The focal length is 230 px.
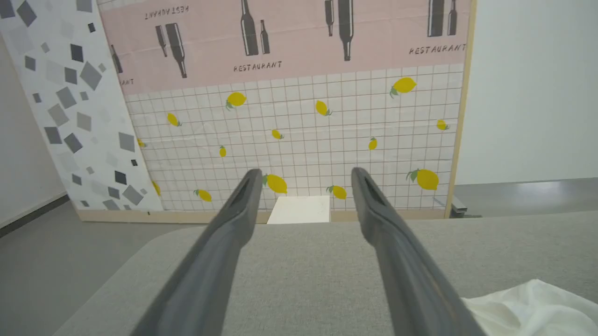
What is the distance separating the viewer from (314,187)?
968 mm

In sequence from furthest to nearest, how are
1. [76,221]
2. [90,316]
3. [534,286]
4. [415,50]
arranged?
[76,221] > [415,50] > [90,316] > [534,286]

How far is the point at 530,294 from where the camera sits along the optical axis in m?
0.220

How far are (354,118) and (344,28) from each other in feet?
0.989

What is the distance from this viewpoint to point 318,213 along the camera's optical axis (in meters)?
0.858

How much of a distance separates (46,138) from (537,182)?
2.371 metres

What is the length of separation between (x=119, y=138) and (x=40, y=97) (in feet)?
1.379

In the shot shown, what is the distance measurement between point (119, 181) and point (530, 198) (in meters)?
1.946

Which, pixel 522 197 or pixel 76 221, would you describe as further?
pixel 76 221

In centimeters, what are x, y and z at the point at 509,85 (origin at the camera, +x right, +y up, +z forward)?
(87.5, 30.3, 91.1)

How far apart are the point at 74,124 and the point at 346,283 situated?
4.346 ft

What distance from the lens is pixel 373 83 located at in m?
0.797

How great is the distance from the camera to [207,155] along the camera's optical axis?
3.204ft

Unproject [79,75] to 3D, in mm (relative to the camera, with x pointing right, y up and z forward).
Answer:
(-906, 346, 916)

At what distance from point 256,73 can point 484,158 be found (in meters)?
1.073

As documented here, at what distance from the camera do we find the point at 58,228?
120.8 centimetres

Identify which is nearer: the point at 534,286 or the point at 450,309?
the point at 450,309

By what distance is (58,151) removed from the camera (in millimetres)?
1076

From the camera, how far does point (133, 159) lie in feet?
3.388

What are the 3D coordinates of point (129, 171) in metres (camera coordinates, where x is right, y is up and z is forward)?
(-0.787, -0.059, 1.062)

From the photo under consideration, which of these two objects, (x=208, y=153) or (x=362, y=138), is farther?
(x=208, y=153)

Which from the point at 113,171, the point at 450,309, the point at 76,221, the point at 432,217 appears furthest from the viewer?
the point at 76,221

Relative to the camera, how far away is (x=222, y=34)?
31.41 inches
